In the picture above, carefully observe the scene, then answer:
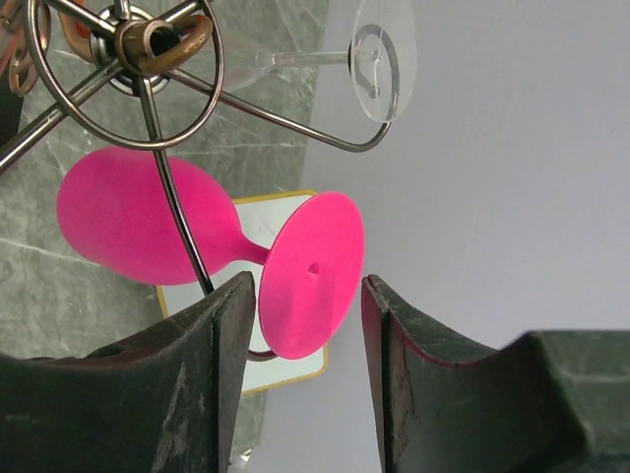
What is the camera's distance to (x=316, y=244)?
0.546 feet

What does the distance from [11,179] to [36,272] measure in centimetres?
9.3

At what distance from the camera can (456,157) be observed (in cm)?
50.6

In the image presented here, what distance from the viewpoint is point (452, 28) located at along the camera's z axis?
1.657ft

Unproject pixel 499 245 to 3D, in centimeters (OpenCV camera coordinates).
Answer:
(21.9, 1.5, 47.6)

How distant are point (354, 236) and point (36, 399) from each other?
5.99 inches

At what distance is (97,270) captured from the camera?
427 mm

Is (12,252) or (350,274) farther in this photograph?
(12,252)

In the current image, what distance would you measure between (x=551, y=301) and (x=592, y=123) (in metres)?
0.201

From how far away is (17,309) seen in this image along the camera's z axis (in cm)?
37.4

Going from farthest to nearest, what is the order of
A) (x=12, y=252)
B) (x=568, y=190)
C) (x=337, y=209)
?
(x=568, y=190) → (x=12, y=252) → (x=337, y=209)

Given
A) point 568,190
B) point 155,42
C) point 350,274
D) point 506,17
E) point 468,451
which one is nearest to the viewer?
point 468,451

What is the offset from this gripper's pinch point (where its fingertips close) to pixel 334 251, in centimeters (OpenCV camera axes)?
(0.8, -0.9, 2.9)

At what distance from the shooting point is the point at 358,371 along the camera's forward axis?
601 mm

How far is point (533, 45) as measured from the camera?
0.450 m

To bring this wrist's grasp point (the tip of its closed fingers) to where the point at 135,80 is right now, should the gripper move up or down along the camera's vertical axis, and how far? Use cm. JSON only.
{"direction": "up", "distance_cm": 6.1}

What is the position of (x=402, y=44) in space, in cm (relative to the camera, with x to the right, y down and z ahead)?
(3.9, -9.3, 18.9)

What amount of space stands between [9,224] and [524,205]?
1.774 ft

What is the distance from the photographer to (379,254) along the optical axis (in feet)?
1.892

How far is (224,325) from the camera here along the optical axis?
108 mm

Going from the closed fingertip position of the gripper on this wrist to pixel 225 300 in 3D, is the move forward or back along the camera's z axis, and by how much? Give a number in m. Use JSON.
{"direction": "back", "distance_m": 0.027}

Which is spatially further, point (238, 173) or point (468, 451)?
point (238, 173)

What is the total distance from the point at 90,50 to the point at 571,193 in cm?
47.1

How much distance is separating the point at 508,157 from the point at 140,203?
426mm

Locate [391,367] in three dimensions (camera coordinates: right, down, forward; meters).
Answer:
(0.014, 0.028, 0.080)

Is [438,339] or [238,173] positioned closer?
[438,339]

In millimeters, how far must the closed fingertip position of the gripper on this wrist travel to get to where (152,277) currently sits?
113
